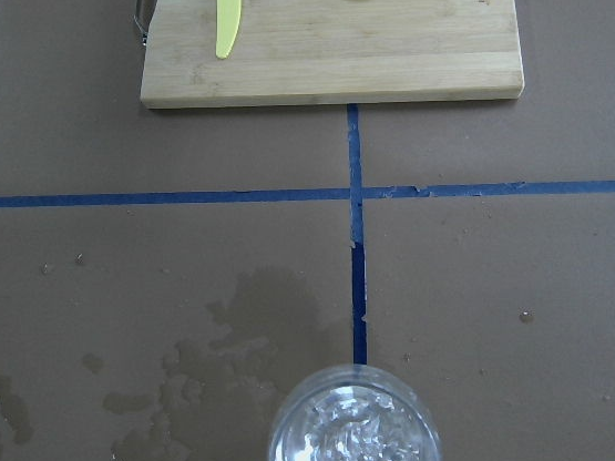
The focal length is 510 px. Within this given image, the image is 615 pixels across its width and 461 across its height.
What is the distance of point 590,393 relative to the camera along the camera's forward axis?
37.1 cm

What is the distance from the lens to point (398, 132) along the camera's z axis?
1.445 ft

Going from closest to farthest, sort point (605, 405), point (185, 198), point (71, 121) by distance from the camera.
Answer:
point (605, 405)
point (185, 198)
point (71, 121)

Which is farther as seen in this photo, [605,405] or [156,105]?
[156,105]

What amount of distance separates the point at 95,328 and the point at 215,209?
0.136 meters

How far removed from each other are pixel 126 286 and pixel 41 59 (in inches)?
9.78

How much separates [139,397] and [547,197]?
360mm

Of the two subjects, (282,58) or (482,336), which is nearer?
(482,336)

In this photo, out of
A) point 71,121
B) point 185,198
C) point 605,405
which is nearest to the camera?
point 605,405

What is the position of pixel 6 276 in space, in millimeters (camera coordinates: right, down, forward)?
(-256, 39, 434)

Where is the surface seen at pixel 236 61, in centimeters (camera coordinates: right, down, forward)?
(-6.3, -15.0, 45.4)

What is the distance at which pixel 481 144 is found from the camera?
431 mm

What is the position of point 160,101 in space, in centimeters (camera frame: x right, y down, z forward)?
(-13.1, -11.5, 45.3)

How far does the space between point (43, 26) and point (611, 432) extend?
60.5cm

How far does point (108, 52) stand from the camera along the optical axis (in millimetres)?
488

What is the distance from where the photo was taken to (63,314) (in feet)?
1.382

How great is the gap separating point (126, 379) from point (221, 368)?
0.075m

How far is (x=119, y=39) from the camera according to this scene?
49.2cm

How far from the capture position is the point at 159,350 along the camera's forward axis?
0.406 meters

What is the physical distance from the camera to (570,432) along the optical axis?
36.5 centimetres

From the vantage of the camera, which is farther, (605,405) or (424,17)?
(424,17)

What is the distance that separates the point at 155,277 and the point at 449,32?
12.88 inches

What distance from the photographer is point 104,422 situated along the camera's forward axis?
394 millimetres
